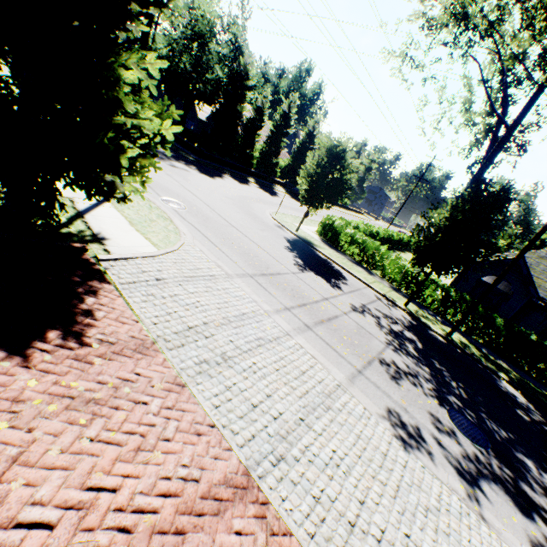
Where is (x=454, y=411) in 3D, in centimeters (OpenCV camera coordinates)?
(512, 391, 774)

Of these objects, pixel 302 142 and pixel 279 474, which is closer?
pixel 279 474

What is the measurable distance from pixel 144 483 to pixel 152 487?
0.11 metres

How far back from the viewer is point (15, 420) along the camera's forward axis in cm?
294

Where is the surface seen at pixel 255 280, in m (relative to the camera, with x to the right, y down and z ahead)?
(-0.59, 0.25, 9.25)

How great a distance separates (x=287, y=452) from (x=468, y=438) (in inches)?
217

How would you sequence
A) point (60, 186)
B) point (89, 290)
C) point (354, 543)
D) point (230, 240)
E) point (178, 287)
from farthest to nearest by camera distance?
1. point (230, 240)
2. point (60, 186)
3. point (178, 287)
4. point (89, 290)
5. point (354, 543)

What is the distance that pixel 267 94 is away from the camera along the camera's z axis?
30.9 meters

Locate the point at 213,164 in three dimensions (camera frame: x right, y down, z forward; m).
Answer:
(-6.20, -11.21, 28.14)

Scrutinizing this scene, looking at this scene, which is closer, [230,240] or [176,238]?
[176,238]

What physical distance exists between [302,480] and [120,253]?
6328 millimetres

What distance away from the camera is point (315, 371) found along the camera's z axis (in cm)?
644

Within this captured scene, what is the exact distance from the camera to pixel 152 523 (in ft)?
9.22

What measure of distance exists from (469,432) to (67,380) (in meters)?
9.06

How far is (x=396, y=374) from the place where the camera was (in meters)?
8.06

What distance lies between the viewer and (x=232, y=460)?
3902 mm

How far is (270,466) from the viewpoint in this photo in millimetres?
4082

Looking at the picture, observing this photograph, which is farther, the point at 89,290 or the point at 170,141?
the point at 170,141

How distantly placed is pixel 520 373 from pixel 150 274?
17.2m

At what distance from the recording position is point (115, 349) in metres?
4.48

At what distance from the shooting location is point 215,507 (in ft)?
10.7

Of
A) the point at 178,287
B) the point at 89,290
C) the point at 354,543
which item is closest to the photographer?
the point at 354,543

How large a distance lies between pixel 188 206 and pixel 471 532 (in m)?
13.4
